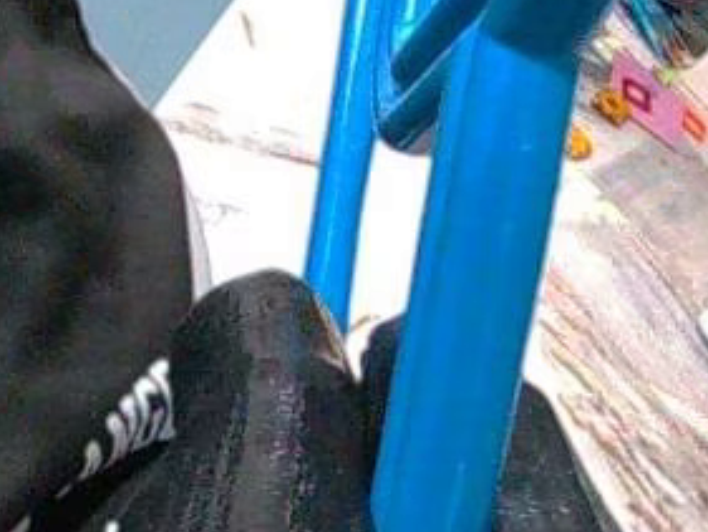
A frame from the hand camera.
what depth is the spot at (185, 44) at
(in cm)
The photo places the spot at (185, 44) at a depth of 48.3 cm.
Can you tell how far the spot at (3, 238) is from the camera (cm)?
Looking through the camera, the spot at (3, 238) is about 27.1 cm away.
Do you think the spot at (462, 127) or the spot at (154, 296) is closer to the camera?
Comparing the spot at (462, 127) with the spot at (154, 296), the nearer to the camera is the spot at (462, 127).
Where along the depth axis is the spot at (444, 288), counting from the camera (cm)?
Along the camera's viewing axis, the spot at (444, 288) is 6.4 cm out.
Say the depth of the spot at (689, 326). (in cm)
The range from the camera to the spot at (689, 326) is 166.9 cm.
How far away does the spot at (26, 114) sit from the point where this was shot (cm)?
The spot at (26, 114) sits 28.7 cm from the camera.
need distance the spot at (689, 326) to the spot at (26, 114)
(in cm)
As the crow flies, the spot at (689, 326) to the spot at (26, 114) is 151.7 cm.
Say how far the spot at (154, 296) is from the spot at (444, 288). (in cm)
The segment joining the spot at (154, 296) and the spot at (444, 288) has a length of 23.8 cm.
